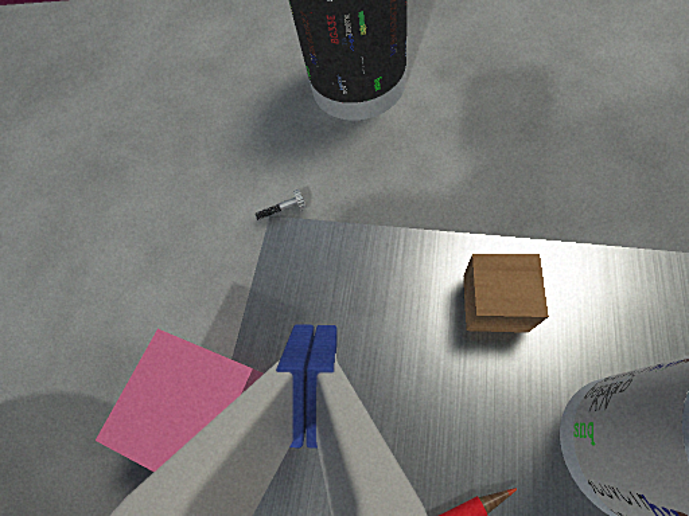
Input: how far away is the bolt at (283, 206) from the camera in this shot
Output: Roughly 0.230 m from the viewpoint.
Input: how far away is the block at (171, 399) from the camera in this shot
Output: Roughly 0.155 m from the viewpoint.
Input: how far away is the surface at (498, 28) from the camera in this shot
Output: Roughly 0.274 m from the viewpoint.
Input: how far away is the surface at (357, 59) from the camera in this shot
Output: Roughly 0.216 m from the viewpoint.
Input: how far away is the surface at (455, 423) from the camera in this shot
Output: Roughly 0.181 m from the viewpoint.
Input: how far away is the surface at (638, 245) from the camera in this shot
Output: Roughly 0.204 m from the viewpoint.
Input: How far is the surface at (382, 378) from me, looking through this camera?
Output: Somewhere near 0.193 m.
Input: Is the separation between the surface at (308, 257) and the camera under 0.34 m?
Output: yes
